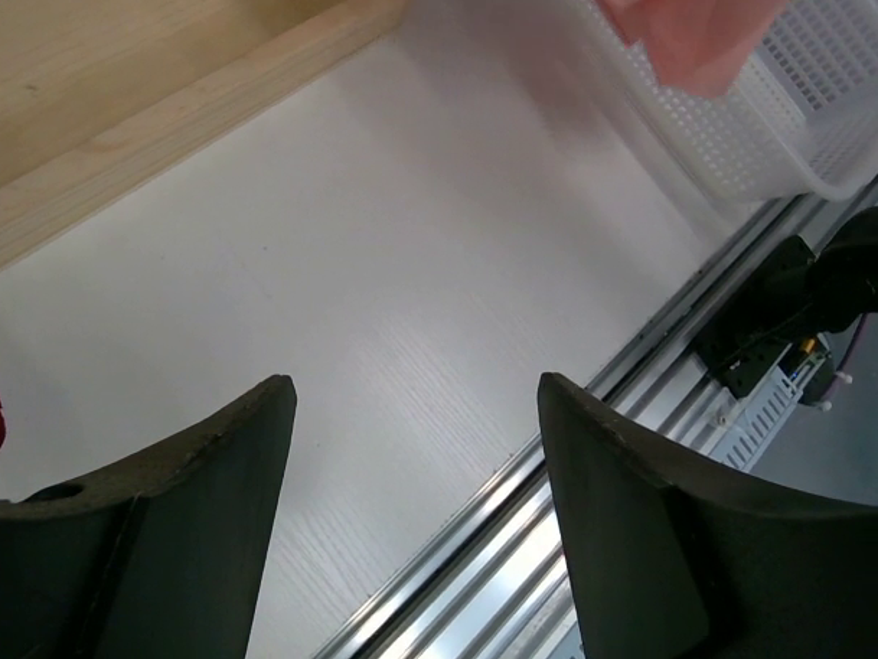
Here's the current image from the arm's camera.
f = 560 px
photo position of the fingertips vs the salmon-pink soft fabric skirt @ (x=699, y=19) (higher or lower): Lower.
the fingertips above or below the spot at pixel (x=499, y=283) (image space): Below.
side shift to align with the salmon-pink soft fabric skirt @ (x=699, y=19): 7.4 inches to the right.
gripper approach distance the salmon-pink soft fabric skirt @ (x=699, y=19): 12.2 inches.
